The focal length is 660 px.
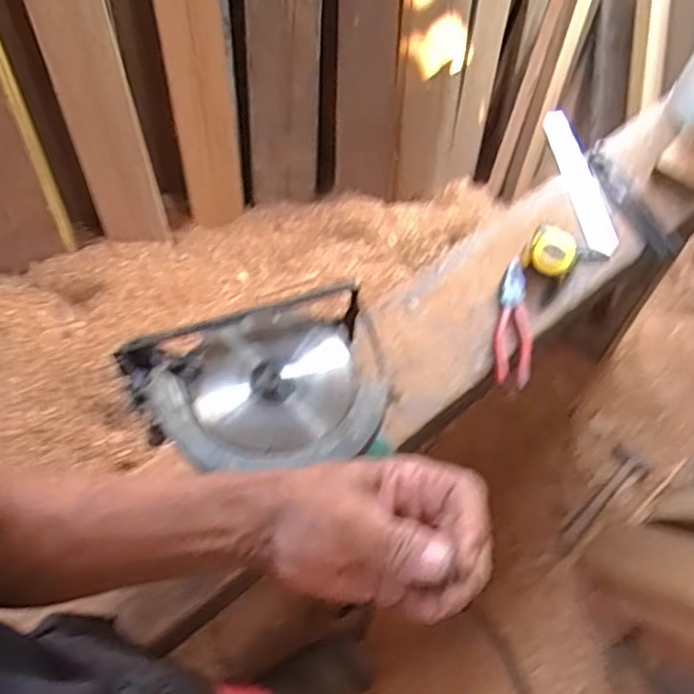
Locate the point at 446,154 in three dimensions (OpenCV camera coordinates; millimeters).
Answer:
(218, -422, 1454)

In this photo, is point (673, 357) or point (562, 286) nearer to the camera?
point (562, 286)

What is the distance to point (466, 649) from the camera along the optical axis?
51.10 inches

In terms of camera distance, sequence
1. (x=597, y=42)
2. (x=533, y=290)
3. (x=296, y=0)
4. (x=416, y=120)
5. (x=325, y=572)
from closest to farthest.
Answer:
(x=325, y=572)
(x=533, y=290)
(x=296, y=0)
(x=416, y=120)
(x=597, y=42)

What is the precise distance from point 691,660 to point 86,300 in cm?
120.8

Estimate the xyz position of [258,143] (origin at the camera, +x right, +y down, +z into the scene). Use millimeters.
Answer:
(-172, -396, 1290)

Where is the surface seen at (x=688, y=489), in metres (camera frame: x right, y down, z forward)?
(0.717, 0.299, 1.394)

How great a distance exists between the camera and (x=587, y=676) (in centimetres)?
123.6

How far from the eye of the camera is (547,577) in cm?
134.3

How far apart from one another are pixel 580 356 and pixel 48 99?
1.199 meters

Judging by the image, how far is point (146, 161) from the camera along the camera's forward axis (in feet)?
3.852

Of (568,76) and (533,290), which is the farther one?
(568,76)

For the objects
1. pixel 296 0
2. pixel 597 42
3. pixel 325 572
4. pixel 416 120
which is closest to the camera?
pixel 325 572

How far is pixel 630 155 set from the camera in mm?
1080

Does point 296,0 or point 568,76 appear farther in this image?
point 568,76

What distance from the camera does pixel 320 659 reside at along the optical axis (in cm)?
123.5

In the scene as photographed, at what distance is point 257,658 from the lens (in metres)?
1.258

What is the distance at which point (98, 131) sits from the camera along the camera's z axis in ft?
3.662

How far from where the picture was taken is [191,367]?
0.638 m

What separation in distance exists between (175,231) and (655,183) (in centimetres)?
83.7

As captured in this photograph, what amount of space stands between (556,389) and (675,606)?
51.8cm

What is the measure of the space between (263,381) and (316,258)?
0.699 metres

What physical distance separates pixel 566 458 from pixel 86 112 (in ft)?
3.821
